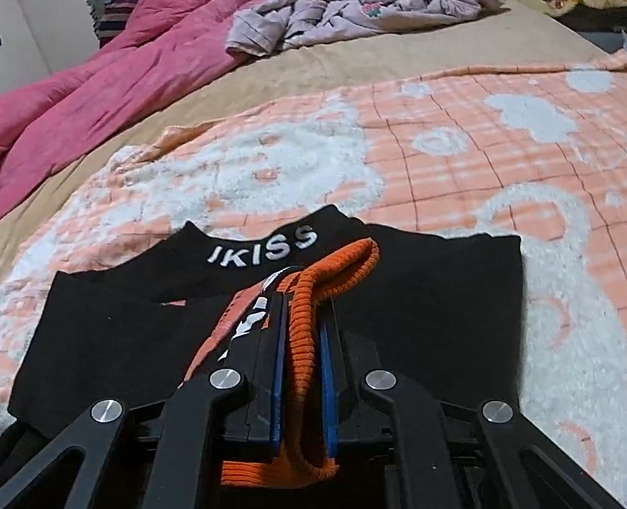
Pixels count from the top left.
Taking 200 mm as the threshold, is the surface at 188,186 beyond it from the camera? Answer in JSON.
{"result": true}
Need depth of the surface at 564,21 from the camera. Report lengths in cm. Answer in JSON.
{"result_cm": 98.7}
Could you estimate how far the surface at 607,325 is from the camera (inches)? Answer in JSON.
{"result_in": 7.2}
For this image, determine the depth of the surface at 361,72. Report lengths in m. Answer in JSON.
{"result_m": 0.603}
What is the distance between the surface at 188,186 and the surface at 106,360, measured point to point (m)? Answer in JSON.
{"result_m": 0.259}
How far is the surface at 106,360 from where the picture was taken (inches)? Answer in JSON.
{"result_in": 9.7}
